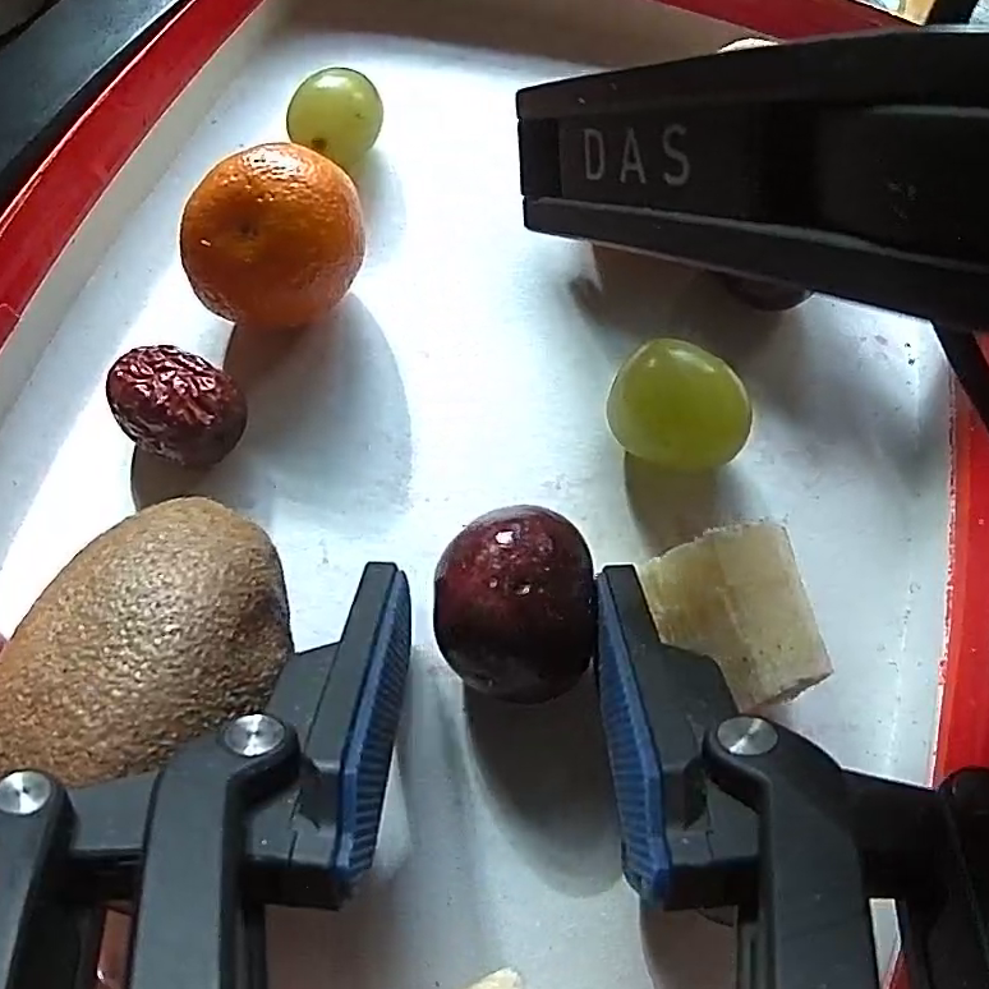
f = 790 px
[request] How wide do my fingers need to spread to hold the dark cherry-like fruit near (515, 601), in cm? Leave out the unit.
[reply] 2.4
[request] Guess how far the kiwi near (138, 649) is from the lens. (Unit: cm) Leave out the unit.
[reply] 8.9
